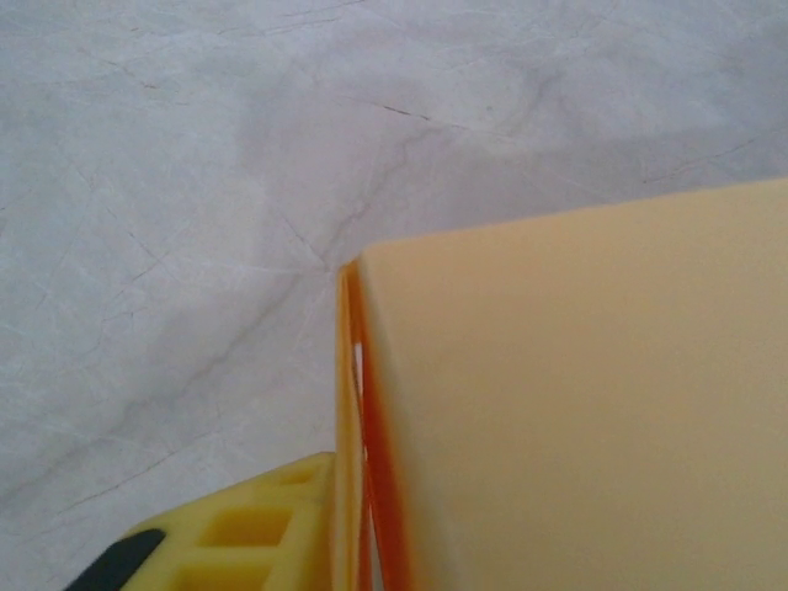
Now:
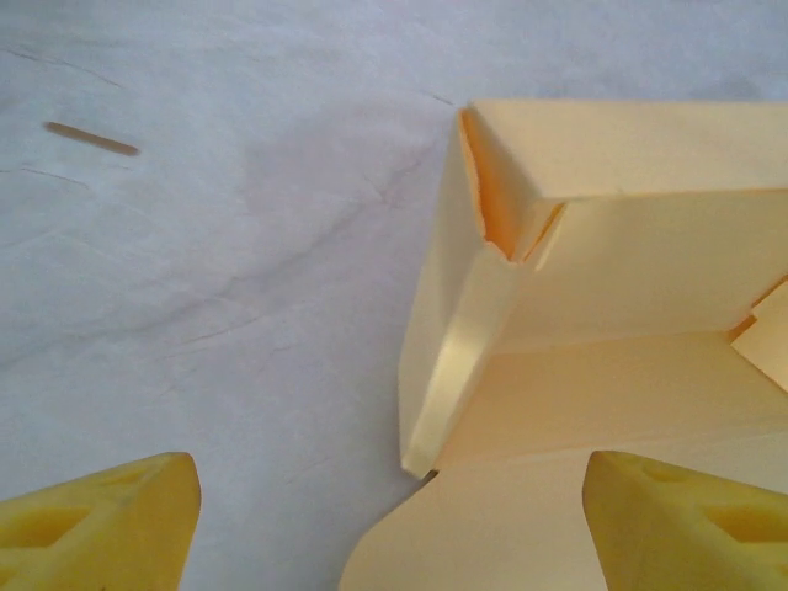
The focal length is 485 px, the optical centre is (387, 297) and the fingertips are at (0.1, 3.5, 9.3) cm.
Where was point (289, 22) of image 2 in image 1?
[190, 27]
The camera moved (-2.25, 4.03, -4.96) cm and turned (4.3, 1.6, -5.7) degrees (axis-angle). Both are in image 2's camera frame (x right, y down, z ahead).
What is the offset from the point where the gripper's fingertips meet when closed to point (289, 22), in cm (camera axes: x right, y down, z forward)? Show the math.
In image 1: (190, 27)
Lens distortion: small
Without the rotation = (190, 27) rotated by (-4.3, -1.6, 5.7) degrees = (208, 52)
Disparity in x = 208 - 289 = -81 px
Pixels from centre = 208 - 387 = -179 px
Depth = (focal length · move right - pixels from centre · move ahead) / disparity = (485 · (-2.25) - (-179) · (-4.96)) / (-81) = (-1091.25 - 887.84) / (-81) = -1979.09 / (-81) = 24.4 cm
Right of the camera ≈ -4.9 cm
Down from the camera ≈ -14.0 cm
From the fingertips = (right, down, depth) - fingertips = (-4.9, -14.0, 24.4) - (0.1, 3.5, 9.3) = (-5.0, -17.5, 15.1) cm
Between the fingers? no
